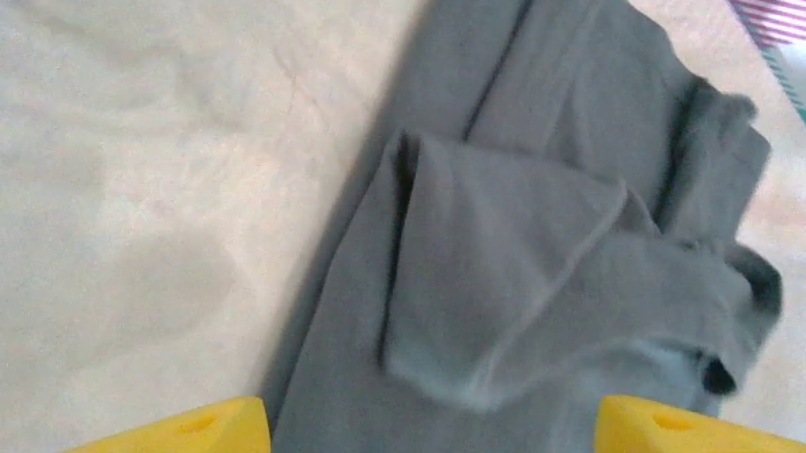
Query: Determine if the end effector, advanced 20 cm along its pointing direction, would still be short of the cloth near (538, 261).
Result: no
Query: Need the left-right offset of the cloth near (538, 261) wrt the fingertips.
Result: The lateral offset of the cloth near (538, 261) from the gripper fingertips is 4.1 cm right.
